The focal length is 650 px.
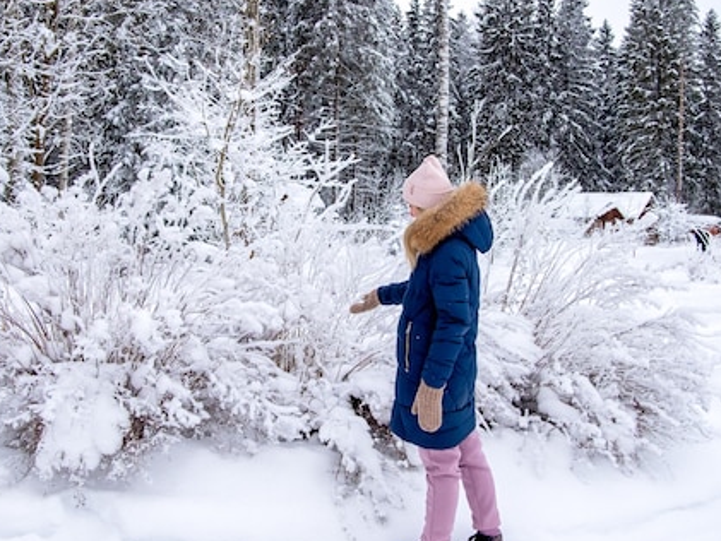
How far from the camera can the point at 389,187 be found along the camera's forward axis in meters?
29.3

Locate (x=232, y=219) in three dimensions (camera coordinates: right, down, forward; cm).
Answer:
(-99, -39, 491)

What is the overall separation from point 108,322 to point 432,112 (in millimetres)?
30258

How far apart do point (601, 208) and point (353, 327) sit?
7.06ft

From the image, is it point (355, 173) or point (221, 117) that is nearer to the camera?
point (221, 117)

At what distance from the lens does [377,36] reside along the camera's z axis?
78.0 ft

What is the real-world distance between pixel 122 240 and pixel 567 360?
2.33 metres

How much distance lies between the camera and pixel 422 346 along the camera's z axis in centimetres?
249

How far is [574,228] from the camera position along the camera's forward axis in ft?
13.0

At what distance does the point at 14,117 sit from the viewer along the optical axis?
37.4 ft

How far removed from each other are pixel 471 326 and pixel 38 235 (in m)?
1.94

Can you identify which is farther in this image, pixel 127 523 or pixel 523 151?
pixel 523 151

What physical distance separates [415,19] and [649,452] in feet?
113

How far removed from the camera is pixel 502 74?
3194cm

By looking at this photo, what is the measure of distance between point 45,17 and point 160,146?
7.27m

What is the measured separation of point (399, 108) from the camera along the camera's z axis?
3286 centimetres

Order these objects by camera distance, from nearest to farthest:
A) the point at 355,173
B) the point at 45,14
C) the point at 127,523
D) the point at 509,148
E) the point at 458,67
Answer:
the point at 127,523, the point at 45,14, the point at 355,173, the point at 509,148, the point at 458,67

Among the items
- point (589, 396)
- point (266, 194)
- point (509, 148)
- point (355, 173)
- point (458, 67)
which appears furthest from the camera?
point (458, 67)

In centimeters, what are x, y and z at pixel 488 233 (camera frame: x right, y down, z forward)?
(48, -14, 253)

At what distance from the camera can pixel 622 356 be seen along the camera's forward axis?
3.37m

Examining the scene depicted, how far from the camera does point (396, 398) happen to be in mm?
2614

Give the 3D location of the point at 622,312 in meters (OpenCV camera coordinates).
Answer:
(1.42, 0.23, 3.73)

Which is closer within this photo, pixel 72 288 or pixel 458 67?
pixel 72 288
